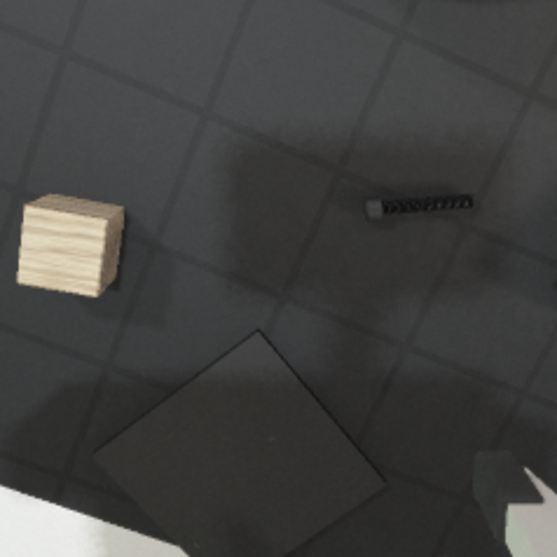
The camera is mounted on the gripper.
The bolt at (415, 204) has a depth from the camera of 205 mm.
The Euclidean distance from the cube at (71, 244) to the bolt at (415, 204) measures 106 mm.
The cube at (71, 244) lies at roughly 190 mm from the camera.
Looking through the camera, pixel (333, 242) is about 214 mm away.
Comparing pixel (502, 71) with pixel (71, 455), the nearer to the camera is pixel (502, 71).
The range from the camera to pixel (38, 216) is 187 mm.
